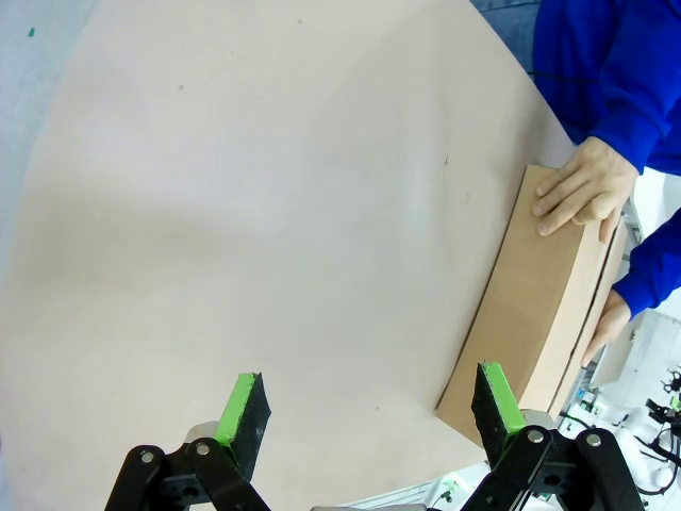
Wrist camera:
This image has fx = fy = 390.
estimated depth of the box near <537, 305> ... 404 mm
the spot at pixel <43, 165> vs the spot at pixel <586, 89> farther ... the spot at pixel <586, 89>
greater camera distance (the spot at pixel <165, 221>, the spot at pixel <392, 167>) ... the spot at pixel <392, 167>
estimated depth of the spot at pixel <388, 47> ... 288 mm
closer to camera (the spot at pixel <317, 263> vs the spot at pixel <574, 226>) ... the spot at pixel <317, 263>
